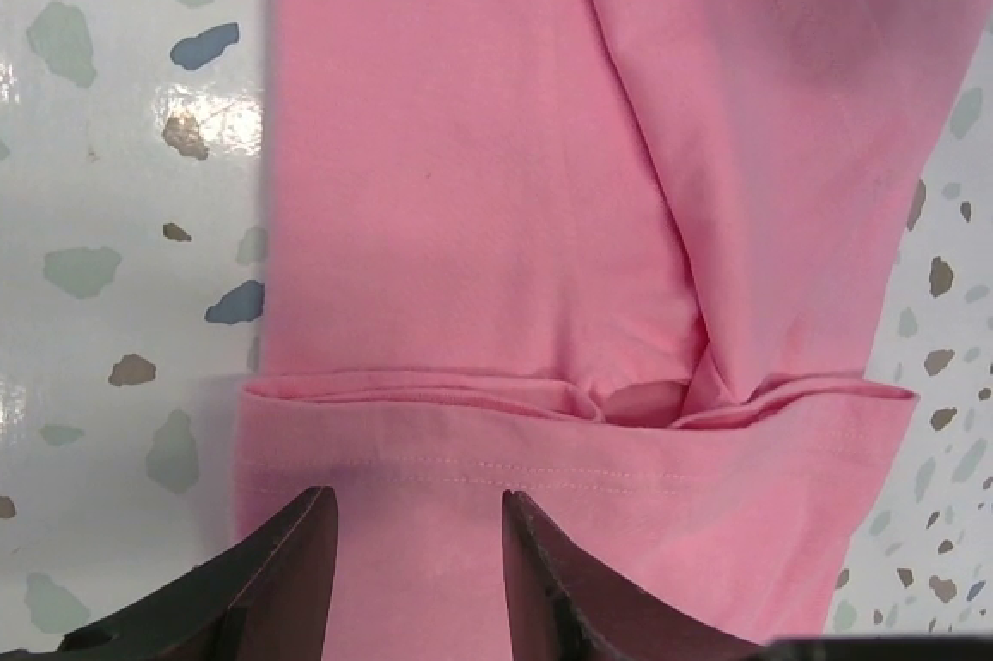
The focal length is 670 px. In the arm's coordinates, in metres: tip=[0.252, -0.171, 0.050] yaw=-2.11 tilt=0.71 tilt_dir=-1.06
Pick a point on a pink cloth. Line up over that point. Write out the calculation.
Pink cloth: pixel (590, 213)
Going straight down, the gripper lands at: (377, 462)
Error right in the picture ~ 0.069 m
Error up in the picture ~ 0.064 m
Picture right, in the arm's axes = (cos(yaw), sin(yaw)) = (cos(-2.11), sin(-2.11)) = (-0.513, -0.858)
Picture up, in the arm's axes = (-sin(yaw), cos(yaw)) = (0.858, -0.513)
Move = error right * picture right + error up * picture up = 0.069 * (-0.513, -0.858) + 0.064 * (0.858, -0.513) = (0.020, -0.092) m
Target = tip + move = (0.252, -0.171) + (0.020, -0.092) = (0.272, -0.263) m
Distance to move = sqrt(0.020**2 + (-0.092)**2) = 0.094 m
Lined up already (within 0.02 m)? 0.094 >= 0.02, so no
